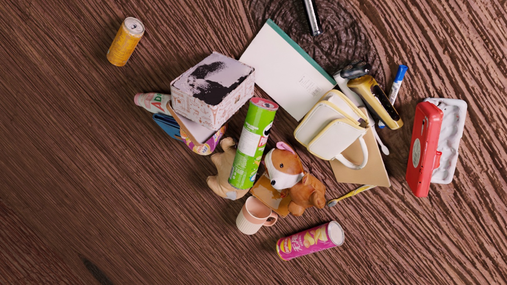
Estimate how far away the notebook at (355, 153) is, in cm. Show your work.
Edge pixels: (367, 128), (389, 186)
Physical size parallel to the image plane ~ 14.7 cm
Size in the image = sqrt((389 - 367)**2 + (186 - 128)**2) = 62 px
Focal length ~ 360 px
Distance = focal length * physical size / size in the image = 360 * 14.7 / 62 = 85.4 cm
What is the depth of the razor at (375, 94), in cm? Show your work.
Edge pixels: (350, 61), (394, 129)
Physical size parallel to the image plane ~ 16.5 cm
Size in the image = sqrt((394 - 350)**2 + (129 - 61)**2) = 81 px
Distance = focal length * physical size / size in the image = 360 * 16.5 / 81 = 73.3 cm
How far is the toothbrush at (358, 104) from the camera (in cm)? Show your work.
Edge pixels: (335, 72), (389, 153)
Physical size parallel to the image plane ~ 21.2 cm
Size in the image = sqrt((389 - 335)**2 + (153 - 72)**2) = 97 px
Distance = focal length * physical size / size in the image = 360 * 21.2 / 97 = 78.7 cm
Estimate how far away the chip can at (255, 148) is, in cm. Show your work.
Edge pixels: (265, 99), (236, 188)
Physical size parallel to the image plane ~ 24.0 cm
Size in the image = sqrt((265 - 236)**2 + (188 - 99)**2) = 94 px
Distance = focal length * physical size / size in the image = 360 * 24.0 / 94 = 91.9 cm
